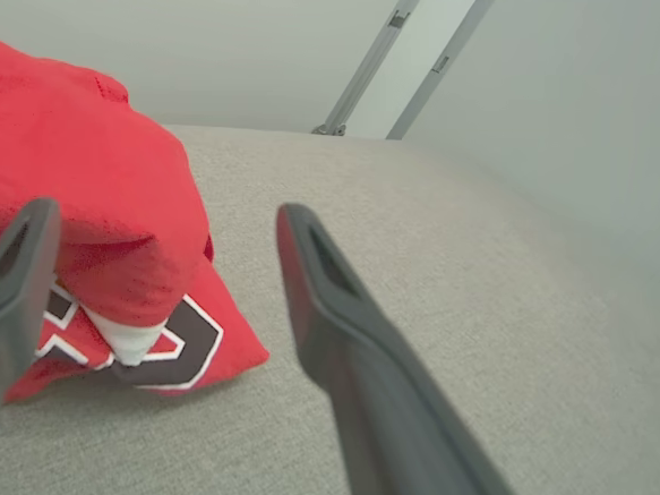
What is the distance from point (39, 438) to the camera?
19.3 cm

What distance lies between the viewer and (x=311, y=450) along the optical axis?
25.7 cm

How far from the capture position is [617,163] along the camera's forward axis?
950mm

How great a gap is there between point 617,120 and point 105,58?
2.556 ft

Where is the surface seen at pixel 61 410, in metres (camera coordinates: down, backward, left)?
(0.065, -0.205, 0.103)

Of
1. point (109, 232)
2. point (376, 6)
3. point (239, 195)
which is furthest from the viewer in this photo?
point (376, 6)

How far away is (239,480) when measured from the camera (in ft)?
0.743

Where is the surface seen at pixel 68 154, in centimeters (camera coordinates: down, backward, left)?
(-3.2, -17.7, 9.0)

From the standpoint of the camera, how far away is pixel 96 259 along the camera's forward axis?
18.1 centimetres

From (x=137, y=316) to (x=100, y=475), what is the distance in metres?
0.061

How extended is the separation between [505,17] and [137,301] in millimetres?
1022

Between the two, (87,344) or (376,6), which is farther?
(376,6)

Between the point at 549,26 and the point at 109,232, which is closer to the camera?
the point at 109,232

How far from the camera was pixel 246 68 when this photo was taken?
1028 mm

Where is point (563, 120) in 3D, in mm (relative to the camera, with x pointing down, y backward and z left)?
(-205, -991, -360)

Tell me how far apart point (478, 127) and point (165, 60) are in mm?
550

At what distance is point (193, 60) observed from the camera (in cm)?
90.6

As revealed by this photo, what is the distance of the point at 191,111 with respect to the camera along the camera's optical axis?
0.999m

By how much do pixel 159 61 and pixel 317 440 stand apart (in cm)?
75.1

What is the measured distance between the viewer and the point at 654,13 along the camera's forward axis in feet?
2.978

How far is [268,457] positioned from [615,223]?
2.663 ft

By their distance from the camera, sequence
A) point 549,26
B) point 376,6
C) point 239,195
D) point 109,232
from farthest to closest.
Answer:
point 376,6 > point 549,26 > point 239,195 > point 109,232
